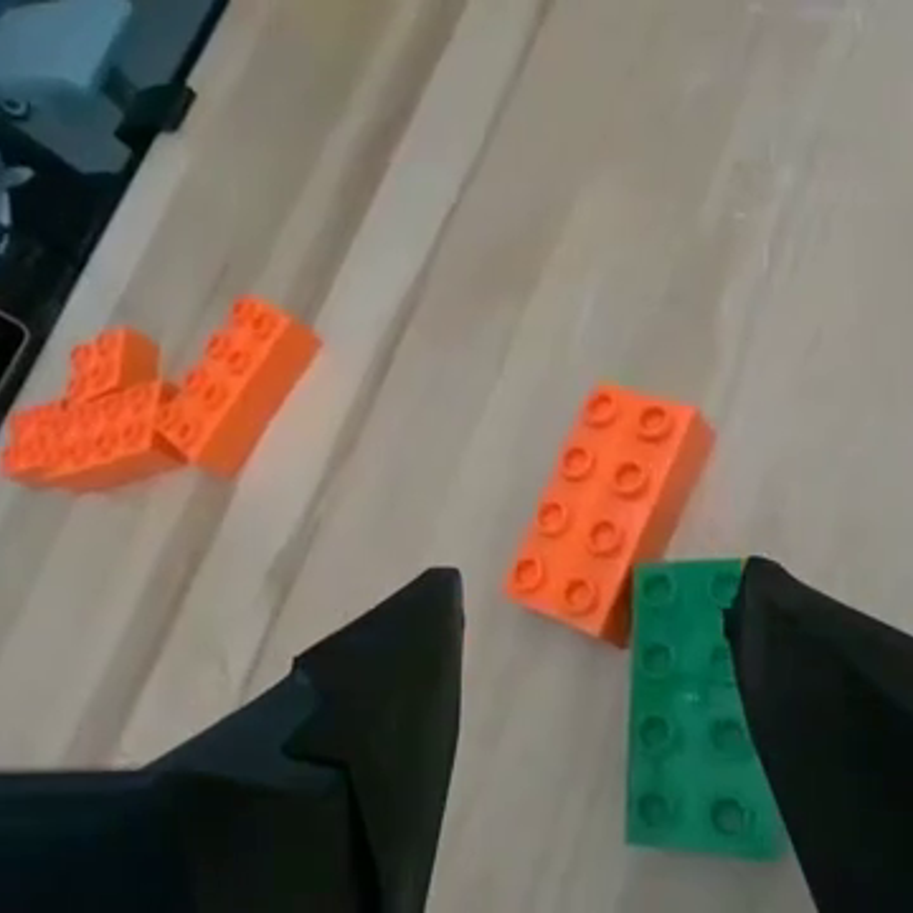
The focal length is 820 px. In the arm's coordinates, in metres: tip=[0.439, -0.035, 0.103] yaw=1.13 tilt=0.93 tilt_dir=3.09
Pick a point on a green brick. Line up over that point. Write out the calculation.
Green brick: pixel (693, 703)
Spot straight below the gripper: (765, 723)
Offset right in the picture ≈ -0.011 m
Offset up in the picture ≈ 0.002 m
Picture right, in the arm's axes = (cos(yaw), sin(yaw)) = (cos(1.13), sin(1.13)) = (0.427, 0.904)
Picture up, in the arm's axes = (-sin(yaw), cos(yaw)) = (-0.904, 0.427)
Move = offset right · picture right + offset up · picture up = -0.011 · (0.427, 0.904) + 0.002 · (-0.904, 0.427) = (-0.007, -0.009) m
New position = tip + move = (0.439, -0.035) + (-0.007, -0.009) = (0.432, -0.044) m
Length of the move = √((-0.007)² + (-0.009)²) = 0.011 m
Lined up to begin with (within 0.02 m)? 0.011 < 0.02, so yes
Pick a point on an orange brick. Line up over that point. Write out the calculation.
Orange brick: pixel (607, 503)
Spot straight below the gripper: (765, 723)
Offset right in the picture ≈ -0.028 m
Offset up in the picture ≈ 0.053 m
Picture right, in the arm's axes = (cos(yaw), sin(yaw)) = (cos(1.13), sin(1.13)) = (0.427, 0.904)
Picture up, in the arm's axes = (-sin(yaw), cos(yaw)) = (-0.904, 0.427)
Move = offset right · picture right + offset up · picture up = -0.028 · (0.427, 0.904) + 0.053 · (-0.904, 0.427) = (-0.060, -0.003) m
New position = tip + move = (0.439, -0.035) + (-0.060, -0.003) = (0.379, -0.038) m
Length of the move = √((-0.060)² + (-0.003)²) = 0.060 m
Lined up to begin with (within 0.02 m)? 0.060 ≥ 0.02, so no
